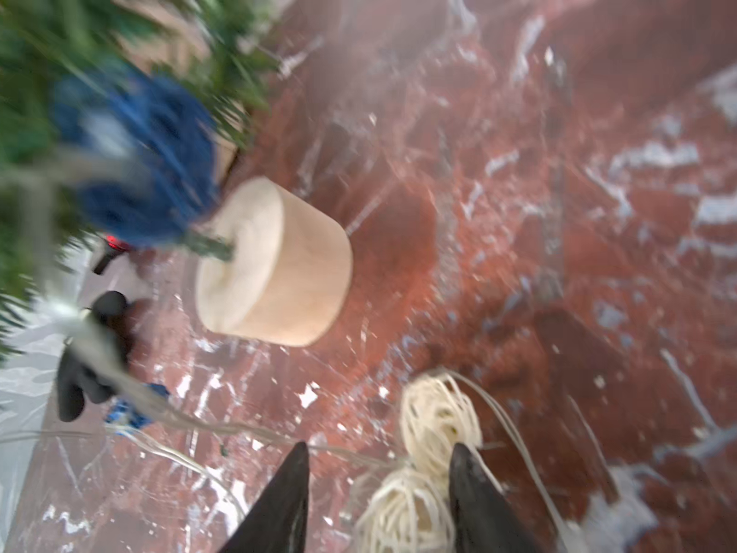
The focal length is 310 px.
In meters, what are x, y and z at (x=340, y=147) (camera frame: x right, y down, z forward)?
(-0.020, -0.085, 0.220)

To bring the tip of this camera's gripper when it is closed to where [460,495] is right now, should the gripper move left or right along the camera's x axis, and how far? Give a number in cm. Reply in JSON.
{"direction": "right", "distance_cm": 2.1}

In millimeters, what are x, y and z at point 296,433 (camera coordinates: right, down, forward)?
(-39, 81, 173)

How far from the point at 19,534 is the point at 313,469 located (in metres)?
0.629

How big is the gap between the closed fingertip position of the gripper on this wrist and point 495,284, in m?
0.076

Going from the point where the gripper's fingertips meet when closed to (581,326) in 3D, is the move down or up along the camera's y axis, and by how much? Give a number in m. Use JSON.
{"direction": "up", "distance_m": 0.035}

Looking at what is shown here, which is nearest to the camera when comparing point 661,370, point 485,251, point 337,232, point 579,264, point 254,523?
point 254,523

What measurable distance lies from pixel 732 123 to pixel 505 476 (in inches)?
5.02

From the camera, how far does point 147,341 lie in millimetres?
352

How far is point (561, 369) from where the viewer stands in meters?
0.104

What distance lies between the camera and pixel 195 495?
0.217m

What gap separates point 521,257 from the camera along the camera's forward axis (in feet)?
0.402

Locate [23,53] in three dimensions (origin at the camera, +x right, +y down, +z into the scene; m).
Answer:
(-0.075, -0.045, 0.070)

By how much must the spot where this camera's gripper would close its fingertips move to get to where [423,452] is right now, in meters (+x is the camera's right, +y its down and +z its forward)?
(0.017, 0.007, 0.015)

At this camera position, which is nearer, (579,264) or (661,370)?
(661,370)

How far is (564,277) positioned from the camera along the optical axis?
0.111 metres

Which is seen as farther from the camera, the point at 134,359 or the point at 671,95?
the point at 134,359

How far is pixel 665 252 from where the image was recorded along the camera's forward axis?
0.095 metres

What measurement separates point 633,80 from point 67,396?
22.09 inches

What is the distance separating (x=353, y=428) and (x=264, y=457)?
7.1cm

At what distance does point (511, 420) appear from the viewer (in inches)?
4.30

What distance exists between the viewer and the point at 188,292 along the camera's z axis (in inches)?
12.44

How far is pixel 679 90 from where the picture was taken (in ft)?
0.341

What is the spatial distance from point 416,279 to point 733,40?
0.131 m

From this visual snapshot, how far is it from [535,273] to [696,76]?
79 millimetres

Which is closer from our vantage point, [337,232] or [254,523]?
[254,523]

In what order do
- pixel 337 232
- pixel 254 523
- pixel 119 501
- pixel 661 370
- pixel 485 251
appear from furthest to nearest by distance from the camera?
1. pixel 119 501
2. pixel 337 232
3. pixel 485 251
4. pixel 661 370
5. pixel 254 523
